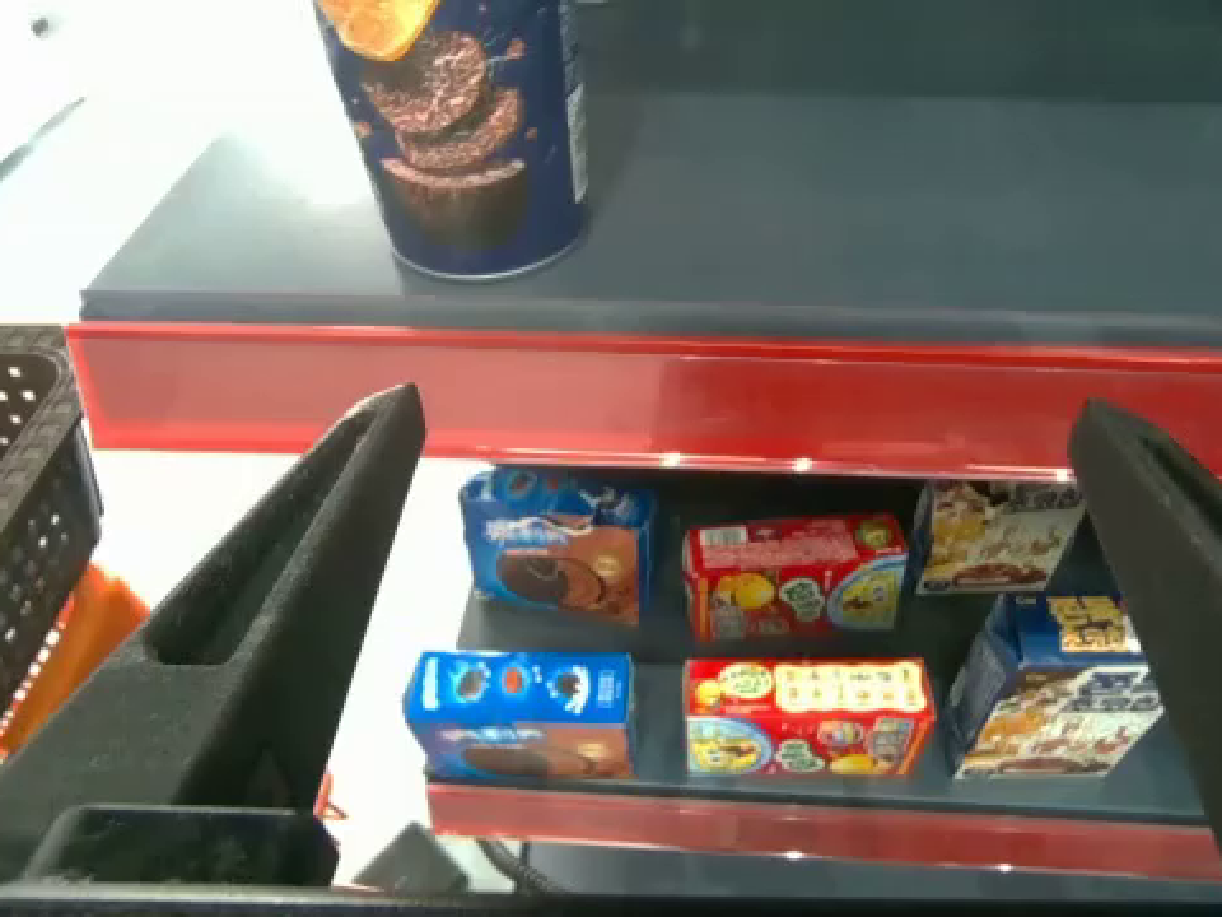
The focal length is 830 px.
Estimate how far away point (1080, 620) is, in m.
0.458
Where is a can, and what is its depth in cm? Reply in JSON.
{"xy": [456, 67], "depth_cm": 20.5}
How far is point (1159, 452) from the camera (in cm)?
11.2
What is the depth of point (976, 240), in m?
0.259
